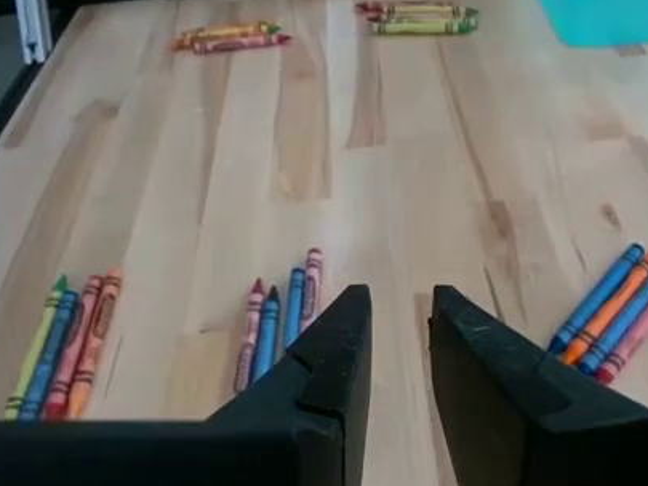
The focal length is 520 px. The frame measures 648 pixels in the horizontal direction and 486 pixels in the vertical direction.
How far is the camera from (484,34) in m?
0.451

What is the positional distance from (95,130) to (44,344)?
0.660 ft

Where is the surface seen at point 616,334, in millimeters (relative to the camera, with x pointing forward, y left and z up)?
(254, -148, -46)

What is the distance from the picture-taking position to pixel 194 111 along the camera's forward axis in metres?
0.433

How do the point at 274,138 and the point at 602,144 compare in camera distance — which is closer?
the point at 602,144

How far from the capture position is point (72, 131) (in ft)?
1.429

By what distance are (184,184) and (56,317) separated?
0.396 ft

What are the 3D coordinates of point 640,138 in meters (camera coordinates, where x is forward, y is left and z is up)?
(0.345, -0.221, 0.073)

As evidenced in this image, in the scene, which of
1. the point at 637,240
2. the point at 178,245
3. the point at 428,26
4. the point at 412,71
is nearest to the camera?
the point at 637,240

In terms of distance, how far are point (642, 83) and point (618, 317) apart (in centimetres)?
22.2

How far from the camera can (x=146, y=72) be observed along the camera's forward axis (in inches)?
18.92

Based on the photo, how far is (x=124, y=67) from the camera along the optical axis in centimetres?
49.1

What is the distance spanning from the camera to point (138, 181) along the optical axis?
386 millimetres

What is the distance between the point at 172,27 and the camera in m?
0.529

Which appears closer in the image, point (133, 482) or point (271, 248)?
point (133, 482)

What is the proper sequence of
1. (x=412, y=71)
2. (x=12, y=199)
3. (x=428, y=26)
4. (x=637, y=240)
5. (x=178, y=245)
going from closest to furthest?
(x=637, y=240)
(x=178, y=245)
(x=12, y=199)
(x=412, y=71)
(x=428, y=26)

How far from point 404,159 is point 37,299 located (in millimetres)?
251

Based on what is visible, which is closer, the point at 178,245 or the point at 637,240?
the point at 637,240

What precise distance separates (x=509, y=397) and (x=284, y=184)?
30.9 cm

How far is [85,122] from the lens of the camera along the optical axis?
44.2cm

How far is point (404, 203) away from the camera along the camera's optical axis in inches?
13.29

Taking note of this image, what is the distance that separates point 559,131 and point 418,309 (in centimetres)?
18.0

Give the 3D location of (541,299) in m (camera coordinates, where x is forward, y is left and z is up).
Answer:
(0.279, -0.119, -0.031)
